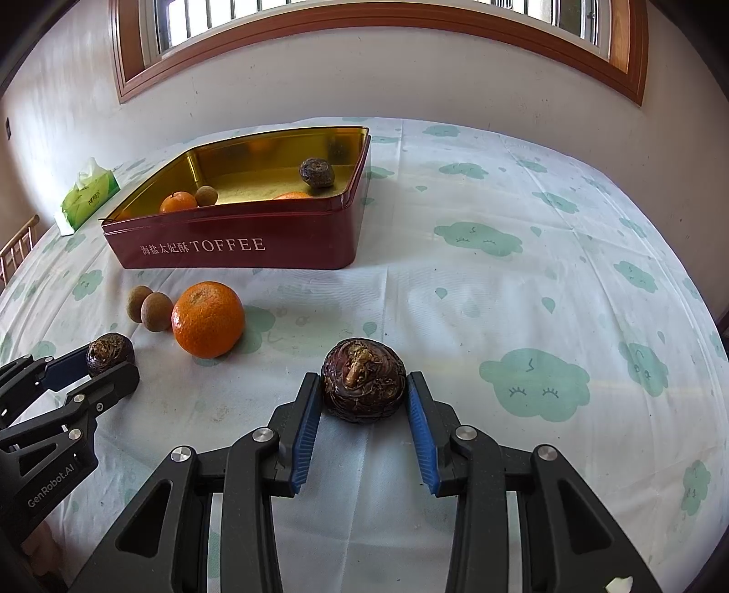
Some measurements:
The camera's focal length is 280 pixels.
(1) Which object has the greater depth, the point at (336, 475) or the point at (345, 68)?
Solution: The point at (345, 68).
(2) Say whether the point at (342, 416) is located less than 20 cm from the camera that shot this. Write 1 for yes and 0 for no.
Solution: 1
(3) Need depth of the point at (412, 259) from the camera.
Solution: 18.6 cm.
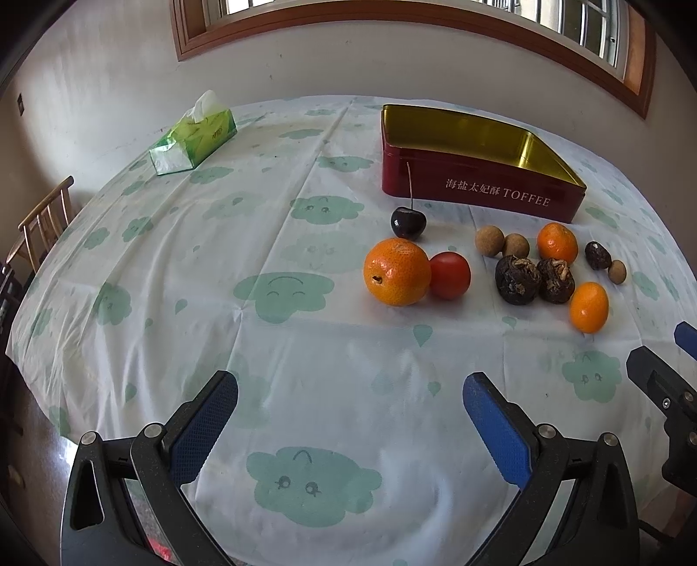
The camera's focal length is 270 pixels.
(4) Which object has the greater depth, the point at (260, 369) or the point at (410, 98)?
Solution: The point at (410, 98).
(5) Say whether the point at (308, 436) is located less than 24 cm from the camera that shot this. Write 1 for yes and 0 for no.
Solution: 1
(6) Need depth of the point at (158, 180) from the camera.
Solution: 31.9 cm.
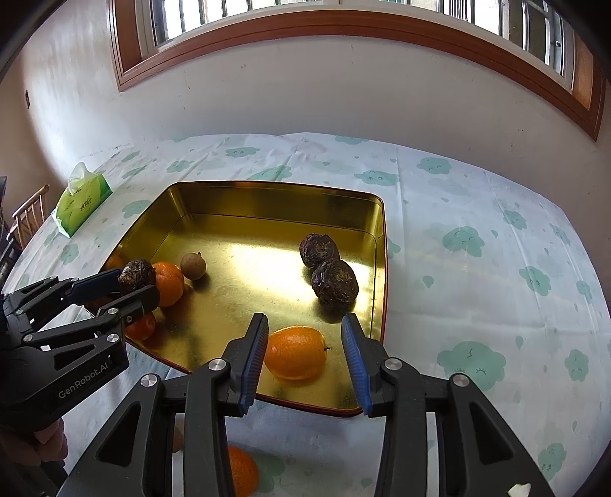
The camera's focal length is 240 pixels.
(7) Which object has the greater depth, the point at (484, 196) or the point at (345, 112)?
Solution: The point at (345, 112).
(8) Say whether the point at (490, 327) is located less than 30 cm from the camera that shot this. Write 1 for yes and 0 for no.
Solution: 1
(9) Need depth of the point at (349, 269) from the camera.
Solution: 18.2 cm.
